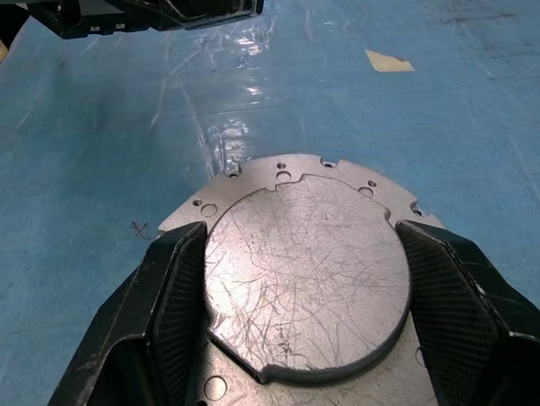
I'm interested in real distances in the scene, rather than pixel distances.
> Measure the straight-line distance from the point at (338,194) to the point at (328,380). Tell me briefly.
Roughly 5.1 cm.
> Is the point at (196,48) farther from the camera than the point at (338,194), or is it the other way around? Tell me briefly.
The point at (196,48), I'd say.
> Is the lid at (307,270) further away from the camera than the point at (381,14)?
no
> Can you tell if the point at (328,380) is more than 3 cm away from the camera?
yes
